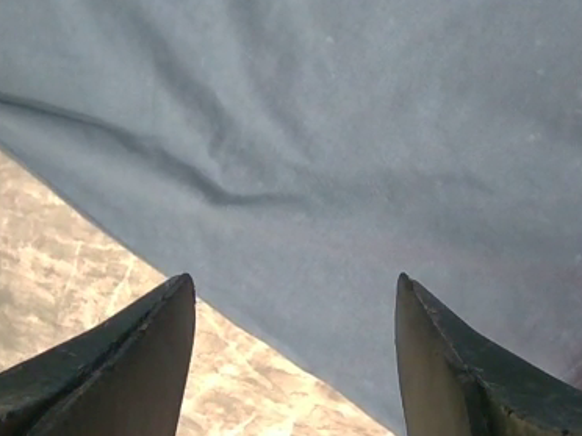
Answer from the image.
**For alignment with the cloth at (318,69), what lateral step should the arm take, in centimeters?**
right: 0.6

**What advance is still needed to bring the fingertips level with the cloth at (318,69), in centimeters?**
12.0

